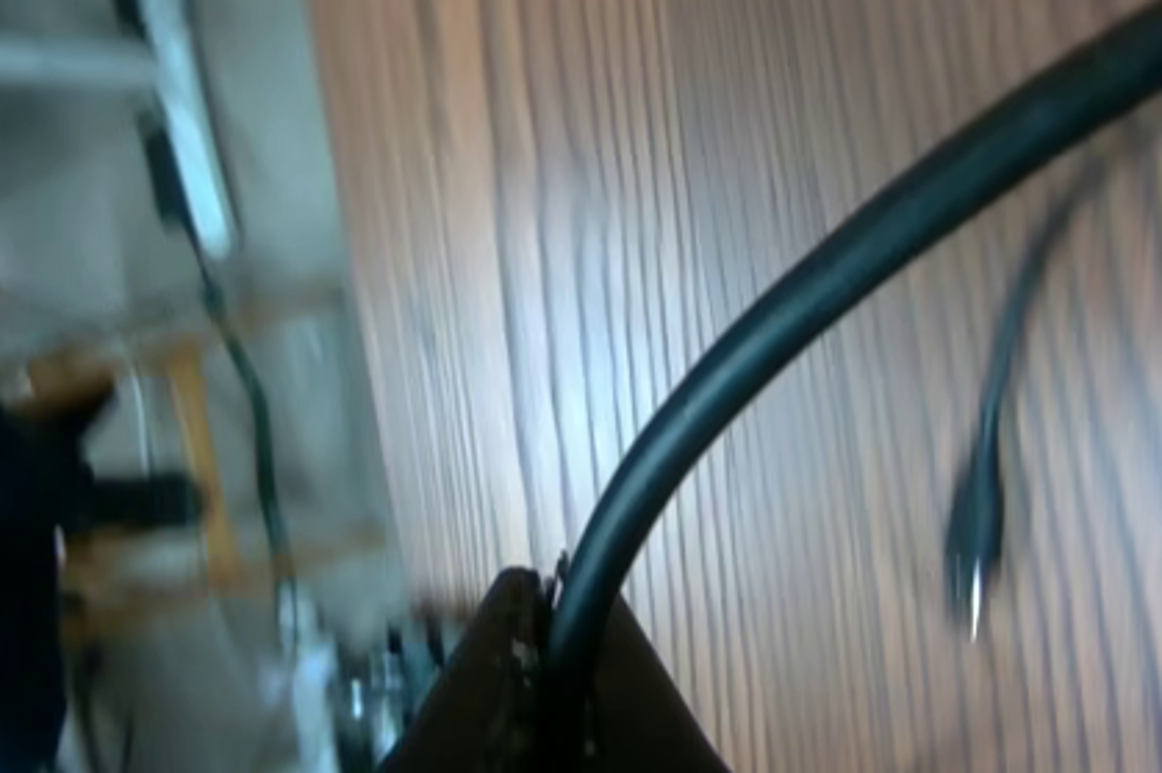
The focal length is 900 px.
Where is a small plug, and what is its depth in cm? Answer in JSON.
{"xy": [980, 502], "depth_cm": 24.0}
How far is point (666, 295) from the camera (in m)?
0.280
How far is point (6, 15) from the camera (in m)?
1.480
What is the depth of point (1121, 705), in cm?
22.9
